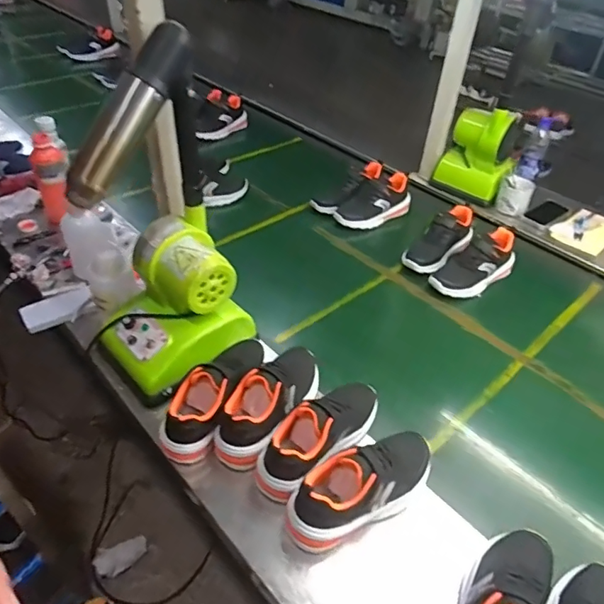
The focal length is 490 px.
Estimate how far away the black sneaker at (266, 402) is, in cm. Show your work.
Opposite edges: (309, 351), (217, 458)
Real span across the line of sight ≈ 22.4 cm
Apparent span = √((309 − 217)² + (458 − 351)²) = 141 px
Depth = focal length × real span / apparent span = 490 × 22.4 / 141 = 77.8 cm
